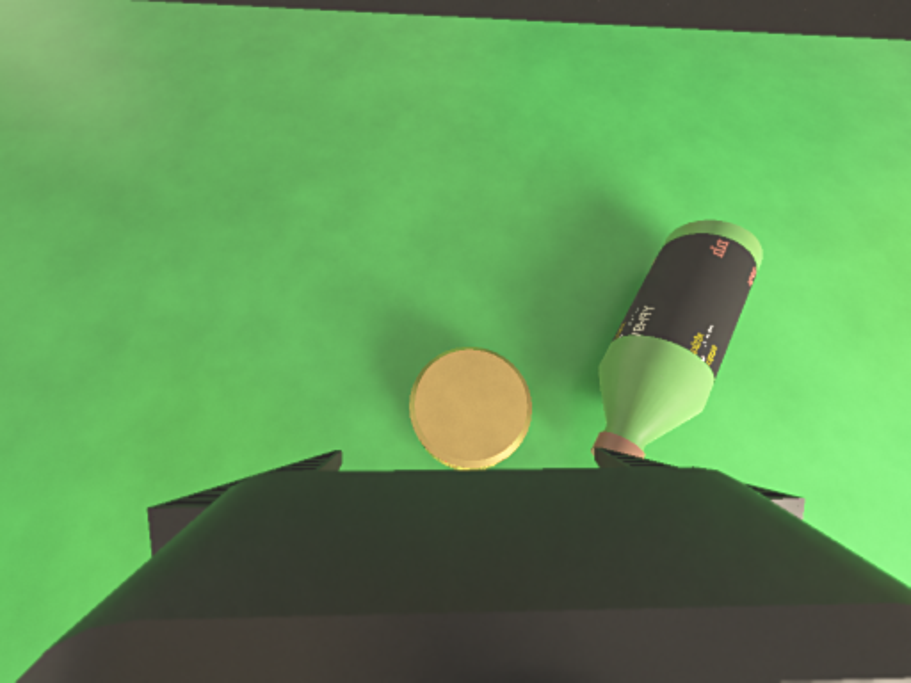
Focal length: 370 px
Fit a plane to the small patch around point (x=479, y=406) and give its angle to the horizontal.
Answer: Around 0 degrees
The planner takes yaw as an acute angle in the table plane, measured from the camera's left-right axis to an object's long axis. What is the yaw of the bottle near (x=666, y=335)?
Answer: Around 57 degrees
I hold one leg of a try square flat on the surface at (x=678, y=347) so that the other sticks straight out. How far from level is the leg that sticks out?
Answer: Around 84 degrees
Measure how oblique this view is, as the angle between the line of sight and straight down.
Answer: Around 22 degrees
